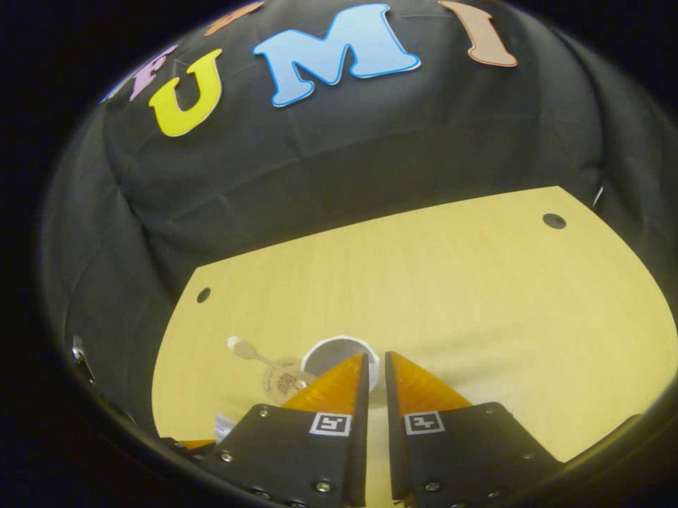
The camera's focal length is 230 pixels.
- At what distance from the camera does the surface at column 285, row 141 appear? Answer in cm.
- 50.3 centimetres
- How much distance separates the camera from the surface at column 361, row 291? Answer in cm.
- 38.7 centimetres
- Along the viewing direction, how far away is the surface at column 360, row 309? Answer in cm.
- 35.6 centimetres
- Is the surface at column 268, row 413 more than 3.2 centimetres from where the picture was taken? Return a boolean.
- true
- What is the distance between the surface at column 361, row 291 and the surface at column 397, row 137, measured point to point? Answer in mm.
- 392 millimetres
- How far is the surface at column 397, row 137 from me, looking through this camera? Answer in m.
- 0.462 metres
